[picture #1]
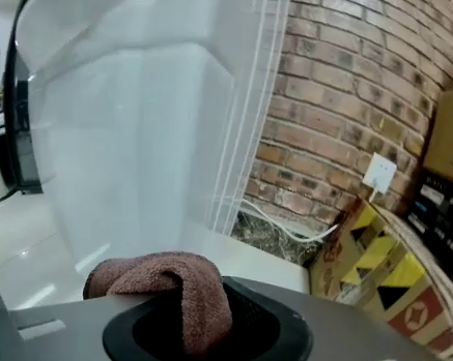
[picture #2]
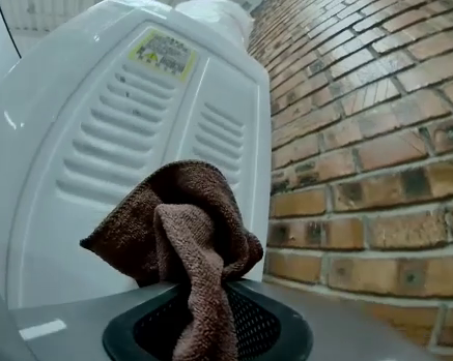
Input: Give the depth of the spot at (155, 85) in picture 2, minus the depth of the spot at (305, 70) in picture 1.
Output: -24.3cm
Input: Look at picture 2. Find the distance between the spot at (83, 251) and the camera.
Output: 7.3cm
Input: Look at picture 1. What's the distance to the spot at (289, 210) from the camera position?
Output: 47.5cm
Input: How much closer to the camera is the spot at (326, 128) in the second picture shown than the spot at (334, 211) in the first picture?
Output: 13.3cm
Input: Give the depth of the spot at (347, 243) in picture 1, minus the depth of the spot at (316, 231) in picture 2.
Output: 7.8cm
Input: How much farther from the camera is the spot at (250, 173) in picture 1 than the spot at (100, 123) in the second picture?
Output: 40.2cm
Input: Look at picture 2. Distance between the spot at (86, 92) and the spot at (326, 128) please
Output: 37.1cm
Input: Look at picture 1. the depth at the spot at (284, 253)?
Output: 49.0cm
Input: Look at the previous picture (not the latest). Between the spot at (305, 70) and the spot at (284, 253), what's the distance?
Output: 55.6cm
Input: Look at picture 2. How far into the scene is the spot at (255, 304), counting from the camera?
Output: 6.5cm
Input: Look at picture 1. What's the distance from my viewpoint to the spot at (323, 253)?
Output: 41.7cm
